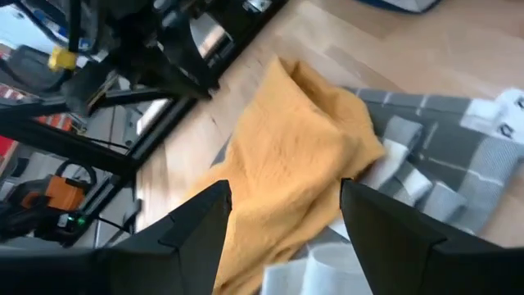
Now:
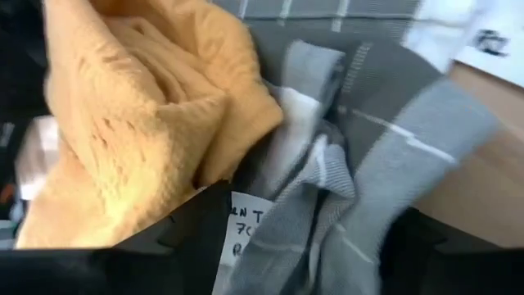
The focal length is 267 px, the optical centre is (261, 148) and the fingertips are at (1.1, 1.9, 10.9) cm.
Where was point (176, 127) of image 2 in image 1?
[346, 143]
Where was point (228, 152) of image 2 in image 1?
[357, 164]
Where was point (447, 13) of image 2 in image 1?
[483, 113]
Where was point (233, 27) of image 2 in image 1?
[360, 103]
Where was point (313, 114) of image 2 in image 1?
[402, 154]
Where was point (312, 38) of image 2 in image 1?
[404, 115]
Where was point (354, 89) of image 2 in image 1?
[427, 144]
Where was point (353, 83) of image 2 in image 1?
[427, 141]
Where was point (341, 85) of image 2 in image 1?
[421, 143]
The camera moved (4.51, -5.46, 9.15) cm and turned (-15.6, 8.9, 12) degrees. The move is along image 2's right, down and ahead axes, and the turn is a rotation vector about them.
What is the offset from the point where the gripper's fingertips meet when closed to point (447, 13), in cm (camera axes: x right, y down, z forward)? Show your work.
Match in image 1: (483, 113)
Lens distortion: small, but the shift is too small to rely on once the turn is undone
Depth ≈ 9.6 cm
Right of the camera = (x − centre x) × depth / focal length = (447 − 261) × 9.6 / 267 = 6.7 cm
Down from the camera = (y − centre y) × depth / focal length = (13 − 148) × 9.6 / 267 = -4.9 cm
Offset = (right, down, depth) − fingertips = (6.7, -4.9, 9.6) − (1.1, 1.9, 10.9) = (5.6, -6.8, -1.3) cm
Is that point where the fingertips would close? no
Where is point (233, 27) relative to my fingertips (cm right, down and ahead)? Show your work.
Match in image 1: (360, 103)
Lens distortion: small
With the camera's turn undone = (360, 103) rotated by (15.6, -8.9, -12) degrees = (302, 10)
Parallax in x = 302 − 233 = 69 px
Pixels from centre = 302 − 261 = 41 px
Depth = (focal length × move right − pixels from centre × move ahead) / parallax = (267 × 4.51 − 41 × 9.15) / 69 = (1204.17 − 375.15) / 69 = 829.02 / 69 = 12.0 cm
Right of the camera = (x − centre x) × depth / focal length = (233 − 261) × 12.0 / 267 = -1.3 cm
Down from the camera = (y − centre y) × depth / focal length = (27 − 148) × 12.0 / 267 = -5.4 cm
Offset = (right, down, depth) − fingertips = (-1.3, -5.4, 12.0) − (1.1, 1.9, 10.9) = (-2.4, -7.3, 1.1) cm
Is that point where the fingertips would close? no
